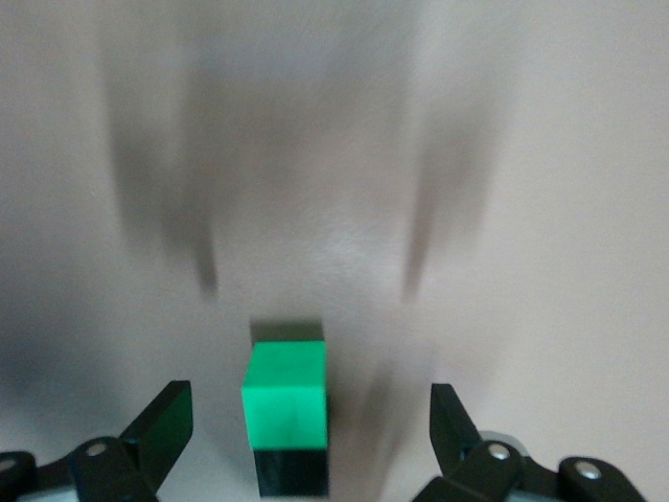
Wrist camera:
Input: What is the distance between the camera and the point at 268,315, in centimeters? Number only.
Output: 18.9
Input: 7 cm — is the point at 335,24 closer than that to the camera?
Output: No.
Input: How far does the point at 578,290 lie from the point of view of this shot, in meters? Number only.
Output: 0.180
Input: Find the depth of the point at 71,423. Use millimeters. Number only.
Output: 214
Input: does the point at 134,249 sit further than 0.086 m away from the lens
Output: Yes.
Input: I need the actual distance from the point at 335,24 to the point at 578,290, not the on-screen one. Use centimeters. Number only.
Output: 15.1
